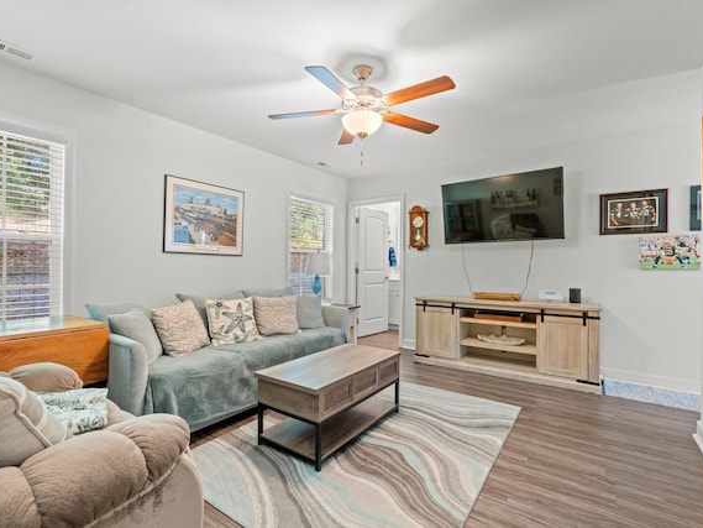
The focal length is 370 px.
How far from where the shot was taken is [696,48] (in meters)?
2.26

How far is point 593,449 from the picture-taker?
2348 millimetres

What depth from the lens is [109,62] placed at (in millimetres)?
2380

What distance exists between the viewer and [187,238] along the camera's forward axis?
3498 millimetres

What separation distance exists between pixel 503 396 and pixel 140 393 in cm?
284

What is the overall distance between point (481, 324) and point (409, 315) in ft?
3.30

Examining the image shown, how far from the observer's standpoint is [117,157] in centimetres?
298

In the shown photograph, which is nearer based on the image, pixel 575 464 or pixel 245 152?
pixel 575 464

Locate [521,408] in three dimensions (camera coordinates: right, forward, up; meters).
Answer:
(1.37, 2.99, -1.16)

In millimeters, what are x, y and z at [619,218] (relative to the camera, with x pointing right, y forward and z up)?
(2647, 3716, 452)

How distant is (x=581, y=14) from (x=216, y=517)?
307 centimetres

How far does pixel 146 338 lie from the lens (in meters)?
2.46

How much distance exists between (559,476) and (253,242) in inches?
134

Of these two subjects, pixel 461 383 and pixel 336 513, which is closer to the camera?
pixel 336 513

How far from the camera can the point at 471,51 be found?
89.2 inches

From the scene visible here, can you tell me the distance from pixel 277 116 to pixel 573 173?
3.22m

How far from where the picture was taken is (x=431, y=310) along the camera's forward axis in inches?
170

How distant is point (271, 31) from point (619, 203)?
359 centimetres

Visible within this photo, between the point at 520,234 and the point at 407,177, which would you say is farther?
the point at 407,177

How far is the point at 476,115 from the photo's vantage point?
3.26m

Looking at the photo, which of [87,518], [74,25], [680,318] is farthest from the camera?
[680,318]

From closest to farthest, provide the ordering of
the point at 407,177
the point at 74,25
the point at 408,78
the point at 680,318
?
the point at 74,25
the point at 408,78
the point at 680,318
the point at 407,177

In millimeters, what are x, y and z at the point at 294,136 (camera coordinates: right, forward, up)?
(-582, 3731, 1296)
